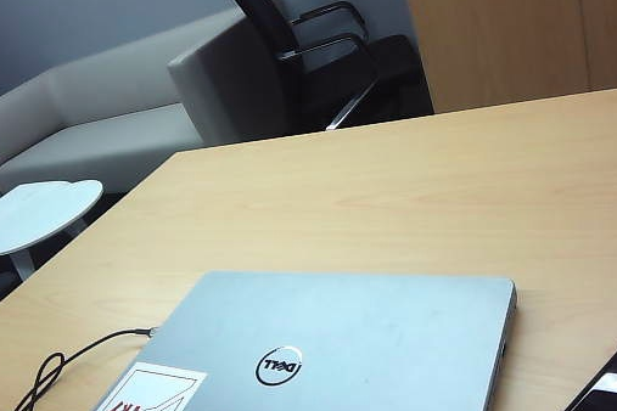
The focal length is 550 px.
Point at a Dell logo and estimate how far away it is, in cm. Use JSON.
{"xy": [279, 366], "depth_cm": 44.5}
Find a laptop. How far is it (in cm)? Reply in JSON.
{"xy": [358, 376], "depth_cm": 40.6}
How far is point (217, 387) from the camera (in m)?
0.452
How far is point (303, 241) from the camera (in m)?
0.632
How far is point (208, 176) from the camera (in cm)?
92.1
